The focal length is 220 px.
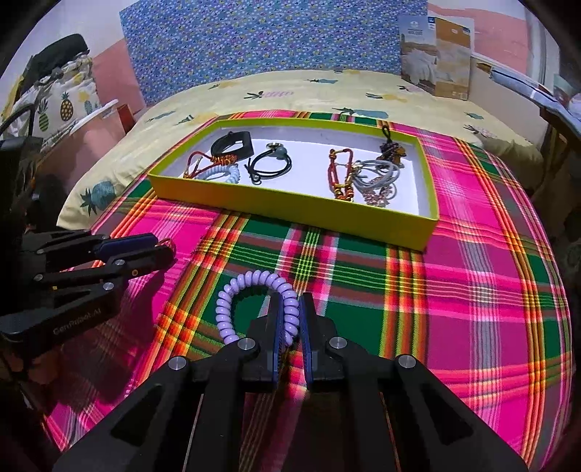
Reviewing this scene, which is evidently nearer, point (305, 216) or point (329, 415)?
point (329, 415)

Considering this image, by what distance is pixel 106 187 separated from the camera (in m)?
0.451

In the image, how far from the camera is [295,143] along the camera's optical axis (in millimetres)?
268

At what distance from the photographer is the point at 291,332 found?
11.6 cm

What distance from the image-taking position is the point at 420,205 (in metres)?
0.175

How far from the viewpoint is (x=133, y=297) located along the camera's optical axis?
0.470 feet

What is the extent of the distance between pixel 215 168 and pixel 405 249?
21.1 centimetres

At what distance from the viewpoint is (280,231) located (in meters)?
0.175

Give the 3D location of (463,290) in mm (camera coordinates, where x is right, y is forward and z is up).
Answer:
(128, 124, -34)

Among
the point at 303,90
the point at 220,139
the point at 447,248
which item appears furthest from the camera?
the point at 303,90

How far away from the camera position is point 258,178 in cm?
21.7

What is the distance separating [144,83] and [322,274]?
1.607m

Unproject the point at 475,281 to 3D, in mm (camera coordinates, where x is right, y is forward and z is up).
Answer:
(143, 126, -29)

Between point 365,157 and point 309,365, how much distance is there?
0.236m

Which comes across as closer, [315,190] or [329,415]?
[329,415]

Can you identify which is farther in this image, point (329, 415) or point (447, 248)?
point (447, 248)

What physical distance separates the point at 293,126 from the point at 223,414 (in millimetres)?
293

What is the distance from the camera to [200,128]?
0.360 metres

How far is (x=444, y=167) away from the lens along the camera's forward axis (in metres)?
0.223

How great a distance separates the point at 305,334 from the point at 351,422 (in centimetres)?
4.4

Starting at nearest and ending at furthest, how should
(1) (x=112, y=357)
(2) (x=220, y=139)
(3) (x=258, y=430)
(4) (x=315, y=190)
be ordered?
(3) (x=258, y=430), (1) (x=112, y=357), (4) (x=315, y=190), (2) (x=220, y=139)

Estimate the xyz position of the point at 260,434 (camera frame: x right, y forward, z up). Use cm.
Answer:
(-1.5, 8.6, -10.1)

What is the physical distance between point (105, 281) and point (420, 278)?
0.204 m
